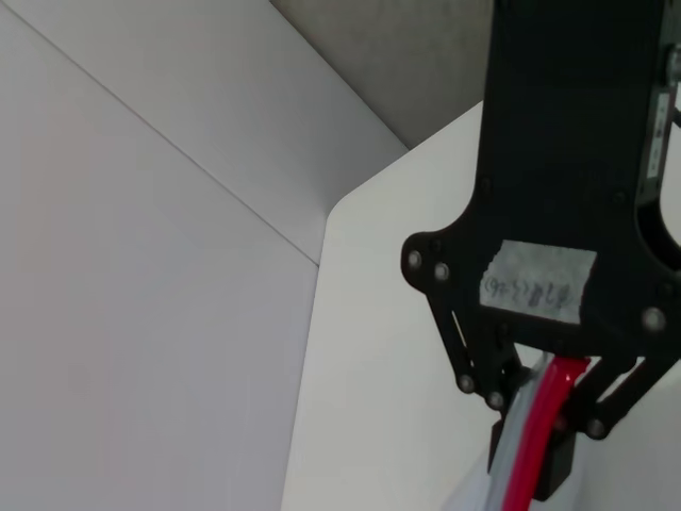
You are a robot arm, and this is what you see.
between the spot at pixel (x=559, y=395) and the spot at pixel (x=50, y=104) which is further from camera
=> The spot at pixel (x=50, y=104).
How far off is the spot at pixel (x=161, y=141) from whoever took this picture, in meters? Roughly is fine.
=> About 0.55 metres.
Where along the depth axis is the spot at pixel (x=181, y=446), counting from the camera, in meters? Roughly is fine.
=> About 0.45 metres.
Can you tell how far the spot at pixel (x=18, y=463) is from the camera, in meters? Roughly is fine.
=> About 0.36 metres.
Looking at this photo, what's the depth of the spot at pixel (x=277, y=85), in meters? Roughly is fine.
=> About 0.74 metres.
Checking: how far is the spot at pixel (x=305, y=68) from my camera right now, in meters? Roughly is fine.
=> About 0.81 metres.
